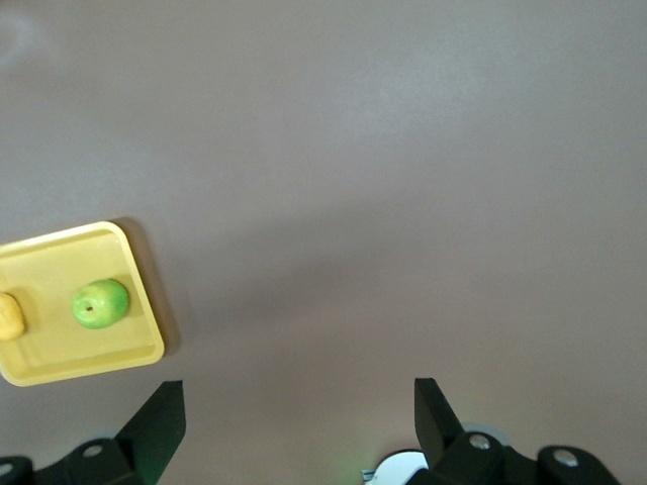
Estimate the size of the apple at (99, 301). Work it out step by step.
Physical size ≈ 7.7 cm
Opposite edges: (90, 283), (111, 325)
Apparent size = √((111 - 90)² + (325 - 283)²) = 47 px
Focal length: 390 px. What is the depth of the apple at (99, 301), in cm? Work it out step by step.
Depth = focal length × physical size / apparent size = 390 × 7.7 / 47 = 63.9 cm
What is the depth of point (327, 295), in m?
0.665
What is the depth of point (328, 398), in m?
0.713
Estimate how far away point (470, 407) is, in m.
0.691
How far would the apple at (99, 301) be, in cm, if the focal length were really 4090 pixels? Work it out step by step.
Depth = focal length × physical size / apparent size = 4090 × 7.7 / 47 = 670.1 cm
